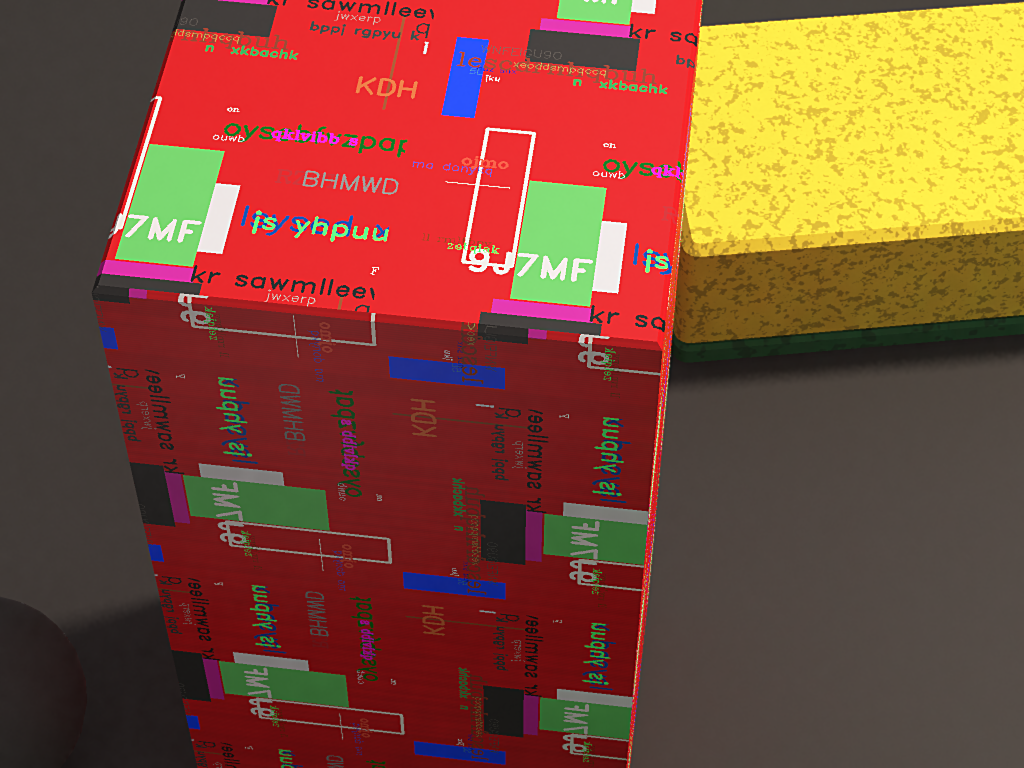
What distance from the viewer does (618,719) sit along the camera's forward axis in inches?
14.83

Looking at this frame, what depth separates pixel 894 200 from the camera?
49.4 cm

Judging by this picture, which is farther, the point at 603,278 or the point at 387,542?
the point at 387,542

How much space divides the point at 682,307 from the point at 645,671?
0.08 metres

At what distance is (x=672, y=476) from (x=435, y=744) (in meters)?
0.12

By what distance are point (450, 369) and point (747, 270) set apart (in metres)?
0.20

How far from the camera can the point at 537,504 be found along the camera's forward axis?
0.33m

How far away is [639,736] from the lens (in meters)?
0.46

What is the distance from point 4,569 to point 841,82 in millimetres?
210

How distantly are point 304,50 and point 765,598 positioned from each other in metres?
0.19

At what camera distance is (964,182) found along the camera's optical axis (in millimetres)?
497

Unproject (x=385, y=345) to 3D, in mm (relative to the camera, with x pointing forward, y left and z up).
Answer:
(306, 17, 5)

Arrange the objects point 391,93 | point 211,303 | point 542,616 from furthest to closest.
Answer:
point 542,616, point 391,93, point 211,303

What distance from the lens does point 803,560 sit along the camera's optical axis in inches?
19.12

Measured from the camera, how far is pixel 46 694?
43.0 centimetres

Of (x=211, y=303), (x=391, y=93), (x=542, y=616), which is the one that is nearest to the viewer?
(x=211, y=303)

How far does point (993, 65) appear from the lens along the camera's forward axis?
519 millimetres

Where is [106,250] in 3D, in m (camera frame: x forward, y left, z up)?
(0.309, 0.054, 0.018)

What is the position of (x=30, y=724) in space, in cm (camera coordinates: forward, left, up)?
(42.7, 8.9, -6.3)

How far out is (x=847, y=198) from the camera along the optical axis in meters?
0.49

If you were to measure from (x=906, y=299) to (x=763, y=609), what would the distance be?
0.258 feet

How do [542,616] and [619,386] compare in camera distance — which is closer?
[619,386]
